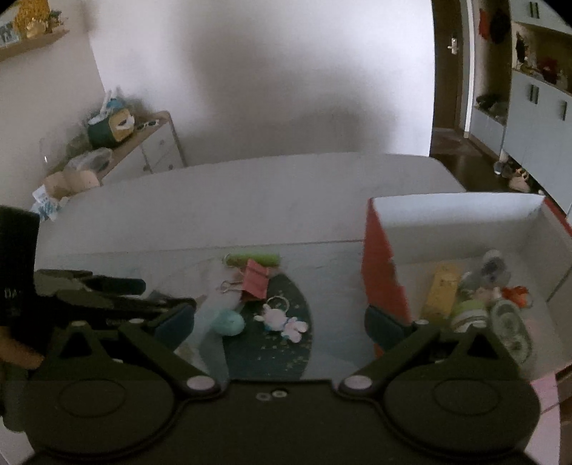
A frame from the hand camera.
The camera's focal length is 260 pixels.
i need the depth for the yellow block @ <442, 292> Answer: 24.1 cm
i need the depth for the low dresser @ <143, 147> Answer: 84.7 cm
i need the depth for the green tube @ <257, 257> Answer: 34.1 cm
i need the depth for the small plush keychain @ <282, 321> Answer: 27.0 cm
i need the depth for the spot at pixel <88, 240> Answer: 46.3 cm
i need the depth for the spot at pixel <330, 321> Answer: 27.1 cm
